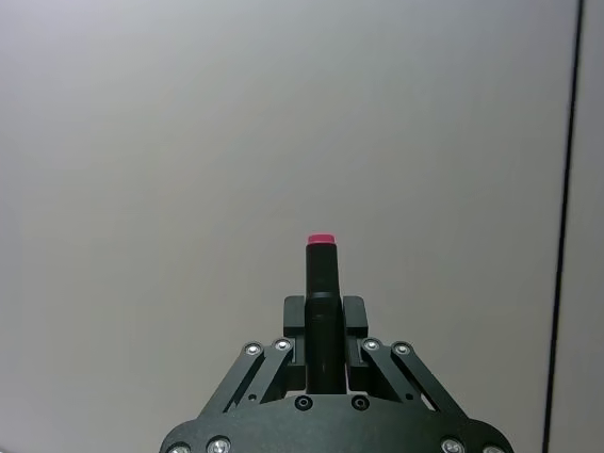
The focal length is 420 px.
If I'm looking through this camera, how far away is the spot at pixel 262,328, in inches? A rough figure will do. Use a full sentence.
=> Seen from the camera, the spot at pixel 262,328 lies at a depth of 15 inches.
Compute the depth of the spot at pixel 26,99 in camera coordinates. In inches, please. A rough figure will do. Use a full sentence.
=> Looking through the camera, the spot at pixel 26,99 is about 19 inches away.
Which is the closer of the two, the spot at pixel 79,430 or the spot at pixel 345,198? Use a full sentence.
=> Depth-wise, of the spot at pixel 79,430 and the spot at pixel 345,198, the nearer is the spot at pixel 345,198.
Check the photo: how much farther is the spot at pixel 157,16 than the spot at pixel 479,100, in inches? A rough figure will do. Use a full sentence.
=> The distance from the camera to the spot at pixel 157,16 exceeds that to the spot at pixel 479,100 by 4 inches.
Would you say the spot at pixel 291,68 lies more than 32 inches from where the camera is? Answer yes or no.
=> No.
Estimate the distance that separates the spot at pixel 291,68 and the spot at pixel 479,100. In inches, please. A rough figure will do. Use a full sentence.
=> The Euclidean distance from the spot at pixel 291,68 to the spot at pixel 479,100 measures 6 inches.
